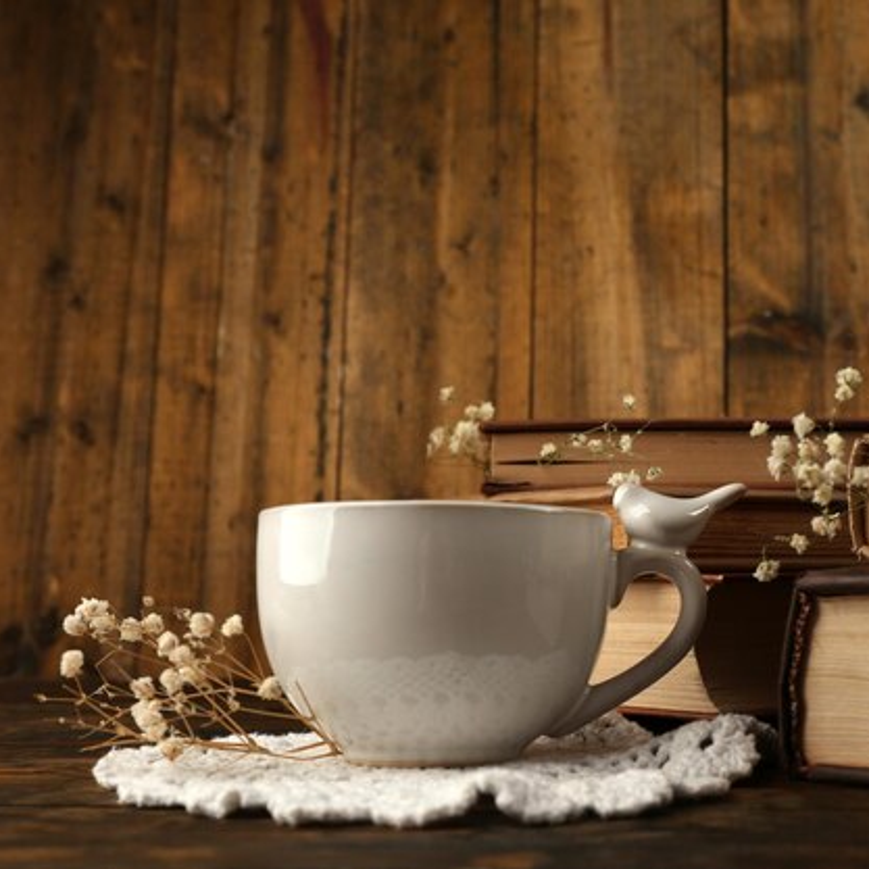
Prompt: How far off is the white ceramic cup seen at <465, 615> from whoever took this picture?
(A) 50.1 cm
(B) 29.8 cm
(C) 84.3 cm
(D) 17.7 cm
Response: A

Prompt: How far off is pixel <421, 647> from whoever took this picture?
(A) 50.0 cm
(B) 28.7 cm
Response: A

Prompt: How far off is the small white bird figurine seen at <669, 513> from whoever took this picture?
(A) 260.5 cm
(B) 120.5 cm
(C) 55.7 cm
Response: C

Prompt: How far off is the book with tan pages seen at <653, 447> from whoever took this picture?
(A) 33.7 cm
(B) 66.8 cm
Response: B

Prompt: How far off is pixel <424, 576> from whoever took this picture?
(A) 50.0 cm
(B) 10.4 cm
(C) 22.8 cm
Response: A

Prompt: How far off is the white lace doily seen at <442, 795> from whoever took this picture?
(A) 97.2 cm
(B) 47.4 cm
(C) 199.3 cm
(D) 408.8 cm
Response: B

